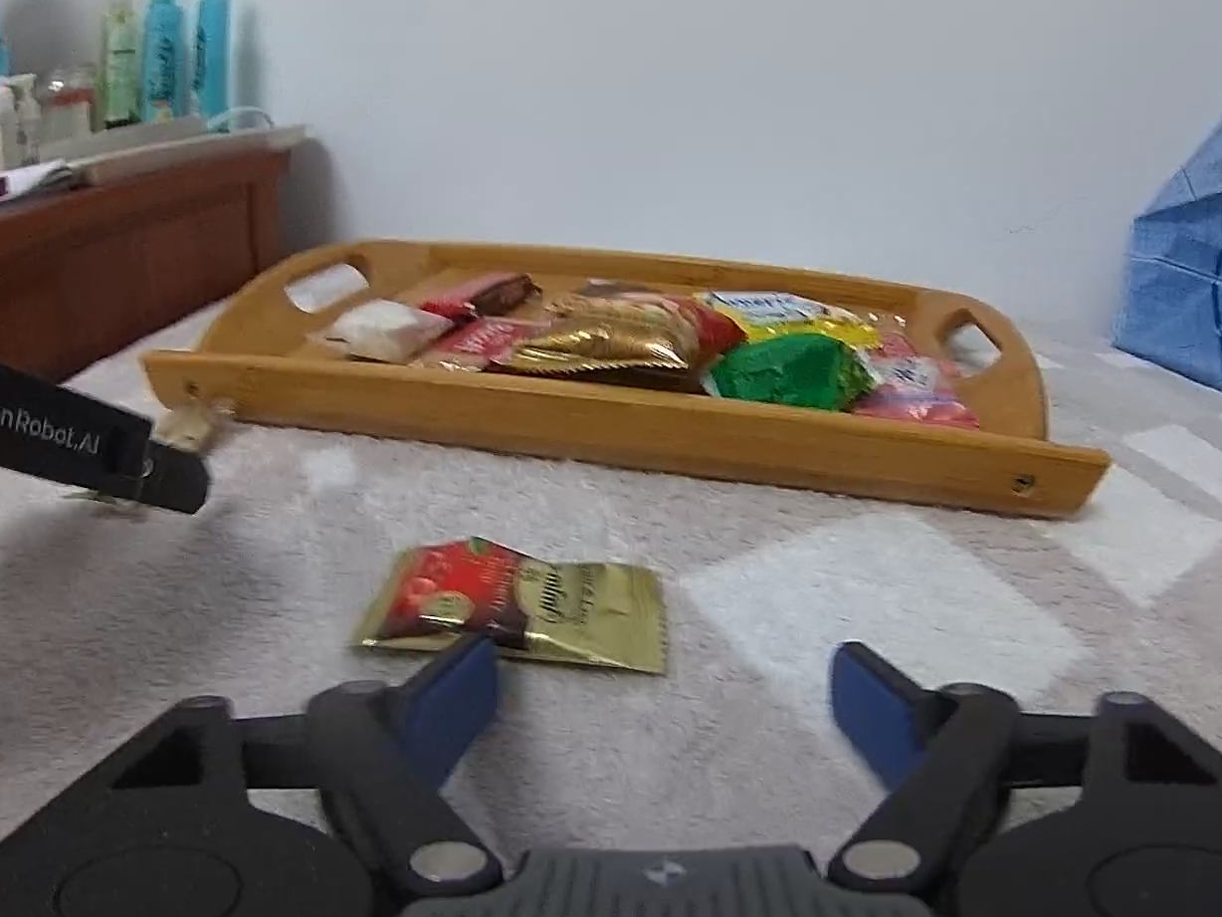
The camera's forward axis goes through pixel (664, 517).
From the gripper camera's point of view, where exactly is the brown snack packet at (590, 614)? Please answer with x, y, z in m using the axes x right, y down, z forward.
(-0.019, 0.035, 0.176)
